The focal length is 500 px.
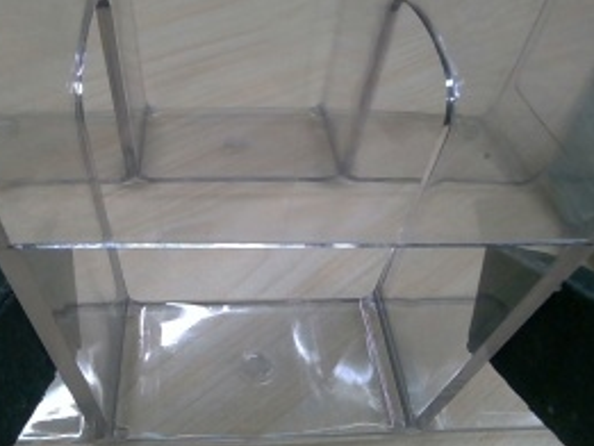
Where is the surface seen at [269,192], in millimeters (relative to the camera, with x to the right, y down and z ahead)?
(-11, -12, 195)

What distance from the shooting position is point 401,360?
0.149 m

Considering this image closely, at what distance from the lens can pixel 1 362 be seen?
6.3cm

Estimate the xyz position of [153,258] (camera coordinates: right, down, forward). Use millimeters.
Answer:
(-50, 12, 166)

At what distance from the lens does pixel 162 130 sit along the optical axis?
21.4cm

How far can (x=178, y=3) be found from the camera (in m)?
0.301

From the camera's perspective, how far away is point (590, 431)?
77 mm

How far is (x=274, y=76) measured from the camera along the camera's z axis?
254 millimetres

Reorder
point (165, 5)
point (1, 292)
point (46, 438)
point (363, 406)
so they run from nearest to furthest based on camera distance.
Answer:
point (1, 292) < point (46, 438) < point (363, 406) < point (165, 5)

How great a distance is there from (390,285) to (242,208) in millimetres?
61

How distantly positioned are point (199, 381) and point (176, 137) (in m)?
0.113

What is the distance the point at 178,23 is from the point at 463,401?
0.245 metres

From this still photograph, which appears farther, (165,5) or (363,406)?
(165,5)

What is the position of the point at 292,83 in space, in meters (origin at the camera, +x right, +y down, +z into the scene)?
(-0.003, -0.070, 0.251)

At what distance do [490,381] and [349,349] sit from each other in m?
0.039

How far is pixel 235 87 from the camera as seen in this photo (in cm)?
24.3

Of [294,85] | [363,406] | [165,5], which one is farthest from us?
[165,5]

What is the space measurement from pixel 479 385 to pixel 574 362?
72 mm

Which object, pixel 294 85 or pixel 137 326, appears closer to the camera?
pixel 137 326

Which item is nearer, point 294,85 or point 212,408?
point 212,408

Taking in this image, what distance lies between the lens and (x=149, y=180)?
190 mm

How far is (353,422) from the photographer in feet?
0.451

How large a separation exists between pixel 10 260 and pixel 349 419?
10.6cm
